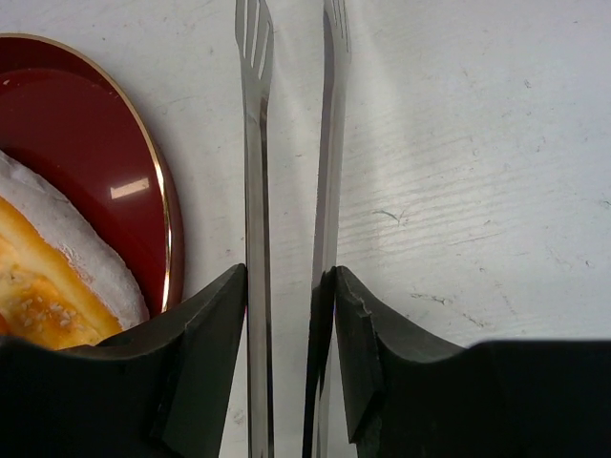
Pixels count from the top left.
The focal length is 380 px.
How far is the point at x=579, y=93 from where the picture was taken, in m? That's 0.174 metres.
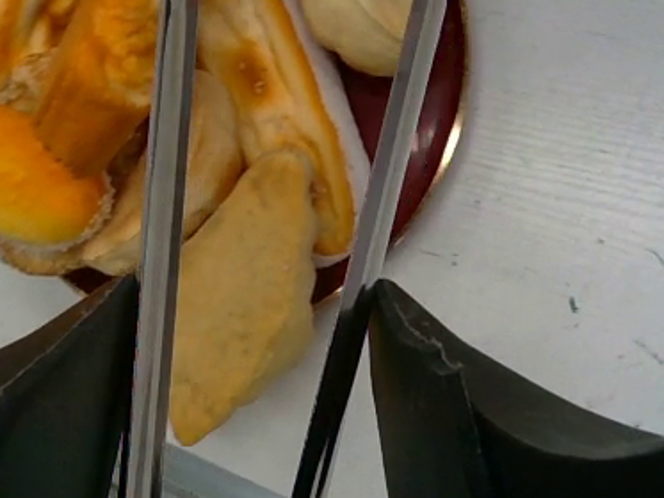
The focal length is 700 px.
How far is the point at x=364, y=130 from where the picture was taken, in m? That's 0.389 metres.
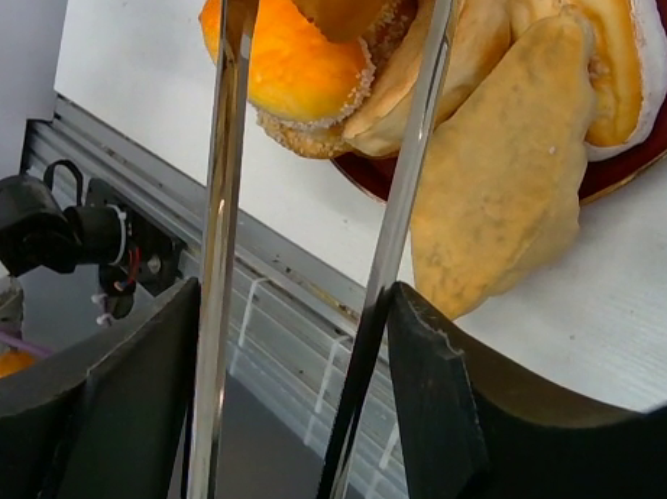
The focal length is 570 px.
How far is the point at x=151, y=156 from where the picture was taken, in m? That's 0.599 metres.
